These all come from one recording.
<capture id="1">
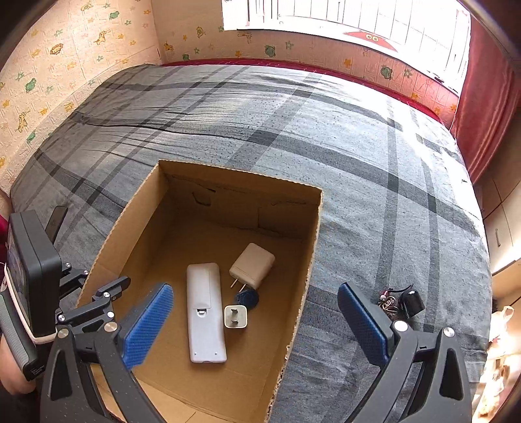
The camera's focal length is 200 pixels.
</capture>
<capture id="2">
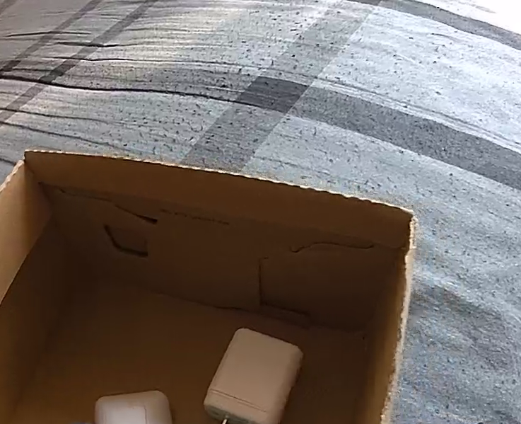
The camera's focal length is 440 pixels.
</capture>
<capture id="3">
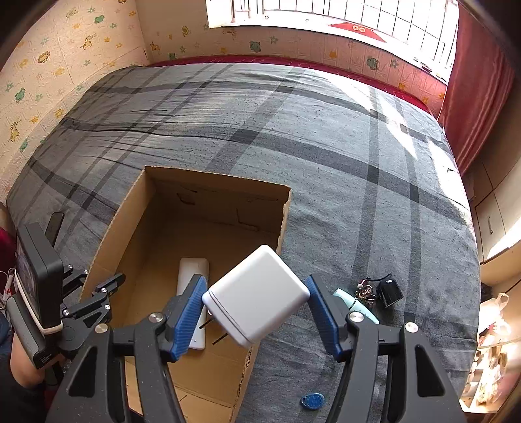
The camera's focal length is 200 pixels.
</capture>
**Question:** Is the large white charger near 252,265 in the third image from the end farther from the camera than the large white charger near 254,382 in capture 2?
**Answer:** yes

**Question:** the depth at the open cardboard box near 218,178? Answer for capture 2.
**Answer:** 20.0 cm

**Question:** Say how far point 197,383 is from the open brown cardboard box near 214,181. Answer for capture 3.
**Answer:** 28.3 cm

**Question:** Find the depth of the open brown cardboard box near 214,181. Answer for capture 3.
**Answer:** 24.7 cm

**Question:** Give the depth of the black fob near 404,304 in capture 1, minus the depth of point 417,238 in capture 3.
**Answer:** -8.1 cm

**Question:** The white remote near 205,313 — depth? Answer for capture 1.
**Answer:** 22.6 cm

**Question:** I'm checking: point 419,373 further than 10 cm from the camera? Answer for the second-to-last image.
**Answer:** yes

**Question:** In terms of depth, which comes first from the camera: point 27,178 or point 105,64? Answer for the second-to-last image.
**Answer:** point 27,178

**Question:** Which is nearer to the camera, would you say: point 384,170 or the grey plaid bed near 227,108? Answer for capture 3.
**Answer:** point 384,170

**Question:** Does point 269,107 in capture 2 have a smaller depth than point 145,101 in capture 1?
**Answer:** yes

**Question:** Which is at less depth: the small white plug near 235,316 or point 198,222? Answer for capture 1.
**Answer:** the small white plug near 235,316

